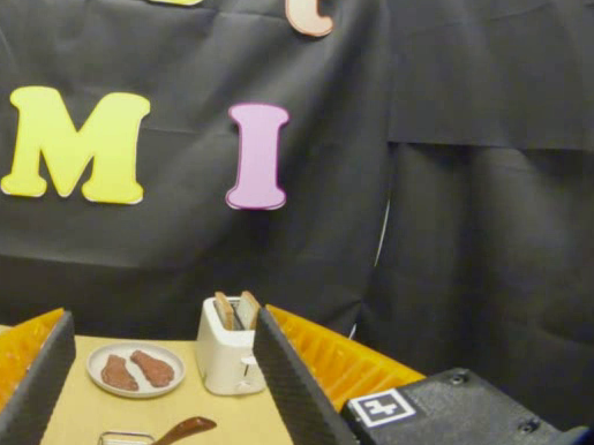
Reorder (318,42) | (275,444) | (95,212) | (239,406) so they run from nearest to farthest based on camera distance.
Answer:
(275,444) → (239,406) → (95,212) → (318,42)

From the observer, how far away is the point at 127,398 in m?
0.57

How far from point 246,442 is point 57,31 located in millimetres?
1091

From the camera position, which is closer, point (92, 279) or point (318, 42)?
point (92, 279)

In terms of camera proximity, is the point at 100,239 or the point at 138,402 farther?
the point at 100,239

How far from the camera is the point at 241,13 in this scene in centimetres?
87.5

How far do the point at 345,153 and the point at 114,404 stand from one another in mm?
909

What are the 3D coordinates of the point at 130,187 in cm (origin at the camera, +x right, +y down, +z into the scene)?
(-39.2, -9.2, 81.8)

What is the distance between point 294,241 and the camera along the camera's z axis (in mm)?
1047

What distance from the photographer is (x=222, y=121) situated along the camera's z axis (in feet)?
2.94

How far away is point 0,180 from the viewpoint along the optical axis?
2.142 ft

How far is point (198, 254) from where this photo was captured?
913 mm

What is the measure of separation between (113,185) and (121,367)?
0.48 metres

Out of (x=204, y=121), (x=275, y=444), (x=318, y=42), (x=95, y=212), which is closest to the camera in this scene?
(x=275, y=444)

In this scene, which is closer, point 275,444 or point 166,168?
point 275,444

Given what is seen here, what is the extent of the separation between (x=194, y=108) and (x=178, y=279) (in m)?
0.49

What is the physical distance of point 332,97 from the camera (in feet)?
3.37

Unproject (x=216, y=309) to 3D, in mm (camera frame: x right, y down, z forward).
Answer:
(-152, 202, 729)

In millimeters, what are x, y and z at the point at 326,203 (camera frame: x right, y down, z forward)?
(87, -58, 1062)

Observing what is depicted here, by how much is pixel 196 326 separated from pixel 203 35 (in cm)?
89.2

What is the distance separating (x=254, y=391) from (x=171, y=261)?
424 millimetres

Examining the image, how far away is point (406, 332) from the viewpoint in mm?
1021

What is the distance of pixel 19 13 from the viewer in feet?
1.90
